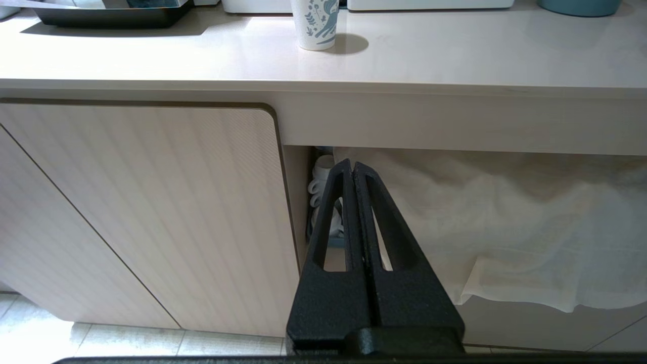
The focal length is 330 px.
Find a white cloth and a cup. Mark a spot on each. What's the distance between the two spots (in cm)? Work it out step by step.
White cloth: at (526, 220), depth ≈ 68.8 cm
Cup: at (311, 26), depth ≈ 43.6 cm
Gap in the image plane ≈ 52.8 cm
Depth gap = 68.8 - 43.6 = 25.2 cm
Straight-line distance = sqrt(gap in the image plane^2 + depth gap^2) = sqrt(52.8^2 + 25.2^2) = 58.5 cm
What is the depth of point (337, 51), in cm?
45.9
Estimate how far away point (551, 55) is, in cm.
43.8
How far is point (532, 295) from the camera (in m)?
0.729
